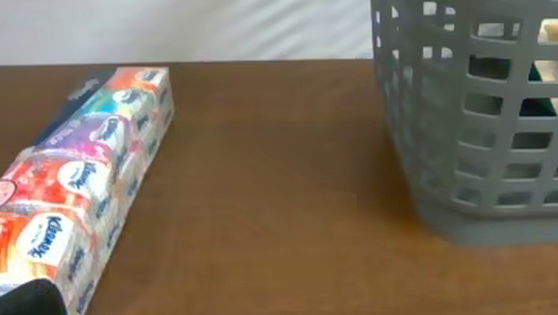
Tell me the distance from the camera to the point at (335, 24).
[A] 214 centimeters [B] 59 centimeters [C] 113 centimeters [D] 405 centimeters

[B]

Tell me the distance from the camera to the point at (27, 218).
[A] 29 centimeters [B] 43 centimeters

[A]

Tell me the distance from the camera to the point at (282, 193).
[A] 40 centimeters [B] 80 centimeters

[A]

